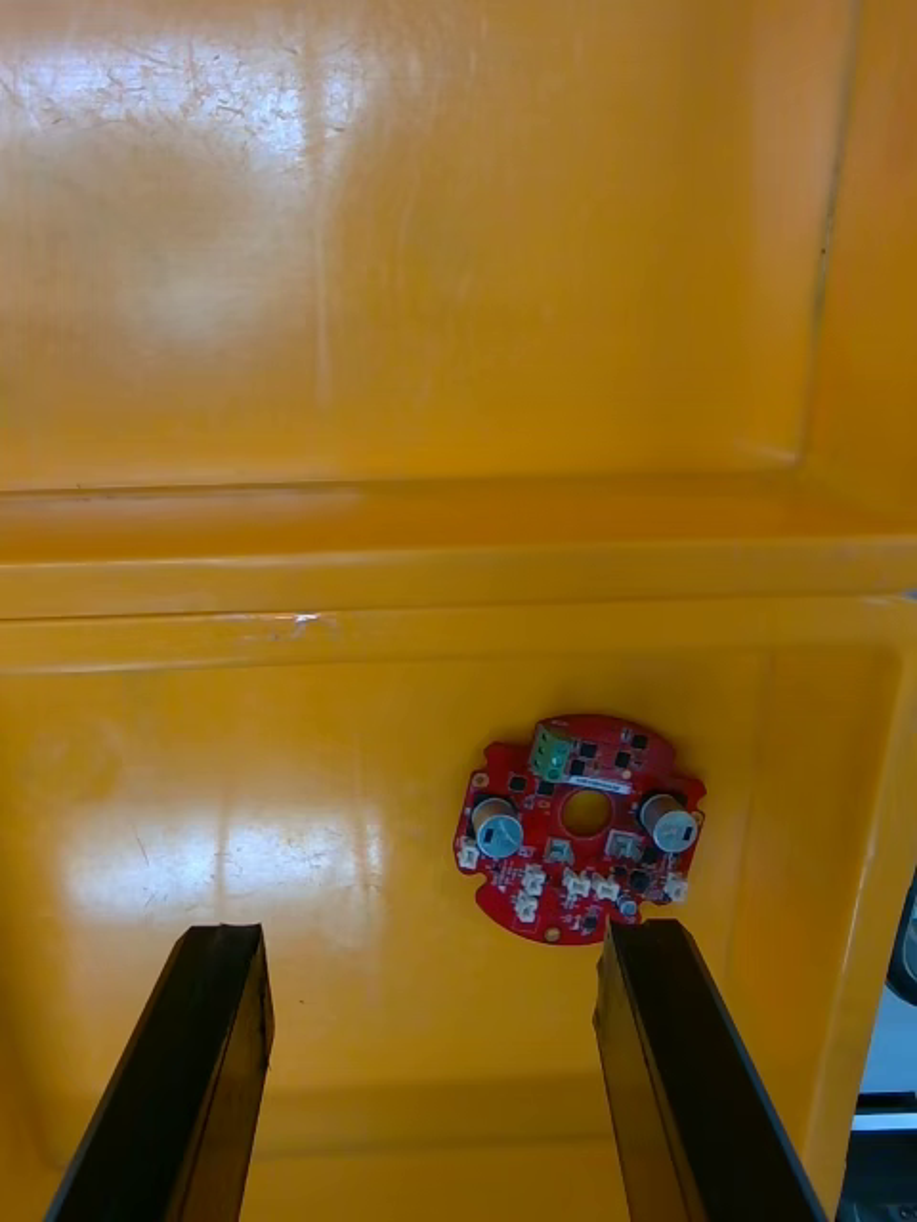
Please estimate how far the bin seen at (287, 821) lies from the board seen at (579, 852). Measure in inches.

approx. 4.3 in

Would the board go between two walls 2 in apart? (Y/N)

N

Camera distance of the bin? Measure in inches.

approx. 11.0 in

